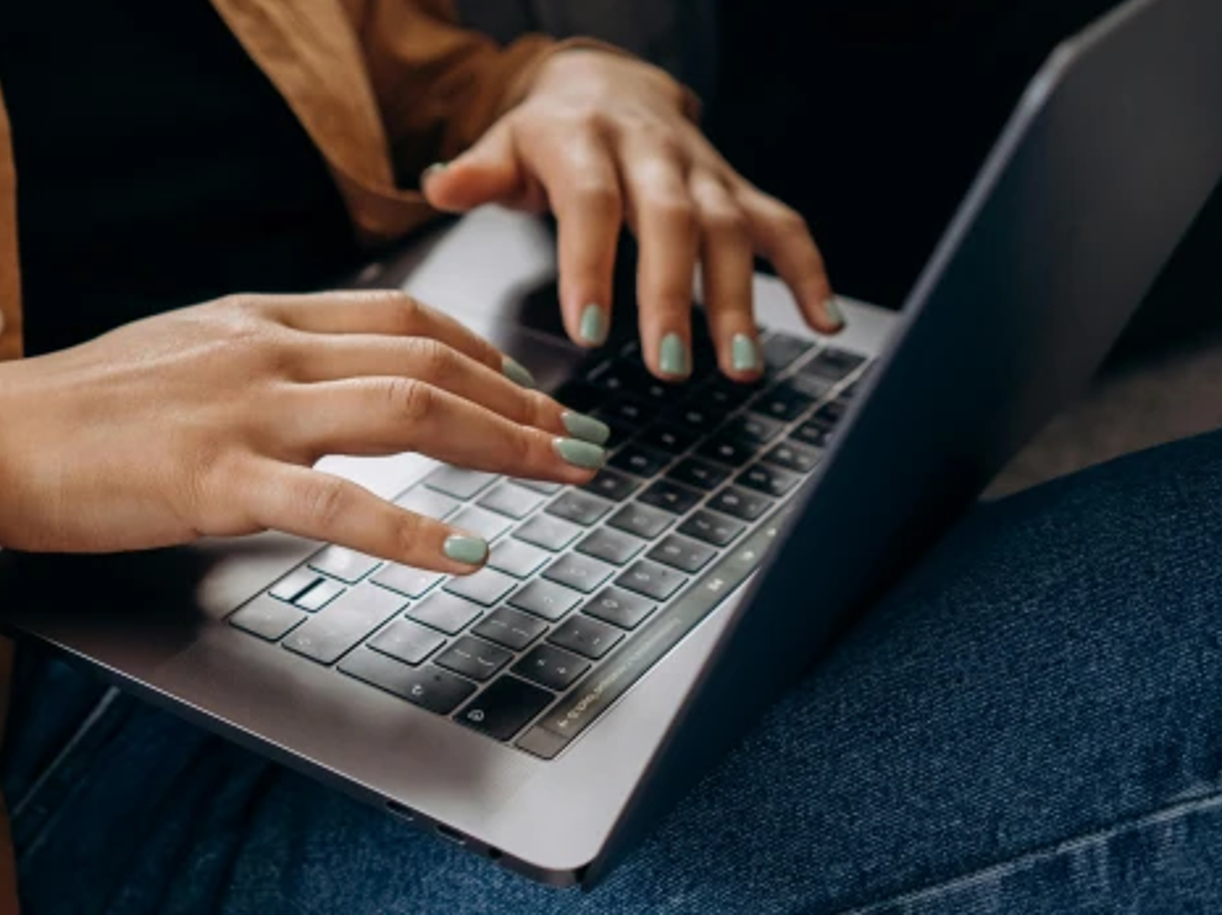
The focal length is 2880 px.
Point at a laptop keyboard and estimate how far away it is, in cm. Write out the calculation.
Location: (576, 553)
Endpoints: (345, 674), (865, 364)
Span in the image = sqrt((865 - 345)^2 + (674 - 364)^2) = 605 px
Actual span ≈ 16.1 cm
Distance from the camera = focal length * actual span / span in the image = 2880 * 16.1 / 605 = 76.6 cm
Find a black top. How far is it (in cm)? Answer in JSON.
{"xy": [111, 74], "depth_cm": 92.4}
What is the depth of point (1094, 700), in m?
0.719
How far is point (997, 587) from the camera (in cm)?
75.4
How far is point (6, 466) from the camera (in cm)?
73.6
